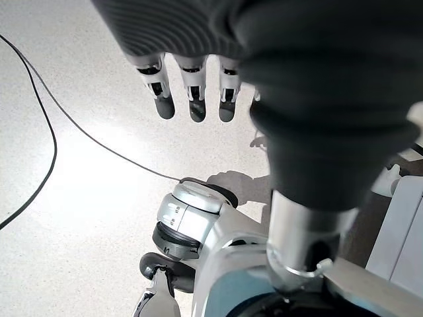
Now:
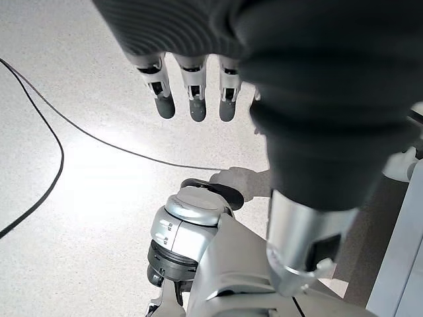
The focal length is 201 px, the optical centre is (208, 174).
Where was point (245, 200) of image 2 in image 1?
[239, 203]
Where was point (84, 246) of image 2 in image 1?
[78, 234]
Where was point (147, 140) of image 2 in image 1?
[151, 137]
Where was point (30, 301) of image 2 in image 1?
[16, 287]
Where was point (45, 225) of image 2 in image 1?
[41, 211]
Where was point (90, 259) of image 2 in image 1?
[83, 249]
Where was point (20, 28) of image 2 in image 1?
[39, 19]
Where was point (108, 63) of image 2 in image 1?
[121, 62]
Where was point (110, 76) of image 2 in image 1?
[121, 74]
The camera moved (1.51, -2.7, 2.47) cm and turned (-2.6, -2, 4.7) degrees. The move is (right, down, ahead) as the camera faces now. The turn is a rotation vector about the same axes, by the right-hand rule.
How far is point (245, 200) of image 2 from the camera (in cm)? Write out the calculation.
Match in image 1: (239, 203)
Lens distortion: small
Corrected for the turn = (239, 203) rotated by (2.6, 2, -4.7) degrees = (248, 191)
Parallax in y = 191 − 200 = -9 px, too small to triangulate
Depth by eye ≈ 65.4 cm
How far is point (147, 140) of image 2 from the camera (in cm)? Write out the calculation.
Match in image 1: (151, 137)
Lens distortion: small
Corrected for the turn = (151, 137) rotated by (2.6, 2, -4.7) degrees = (155, 132)
Parallax in x = 155 − 147 = 8 px, too small to triangulate
Depth by eye ≈ 58.7 cm
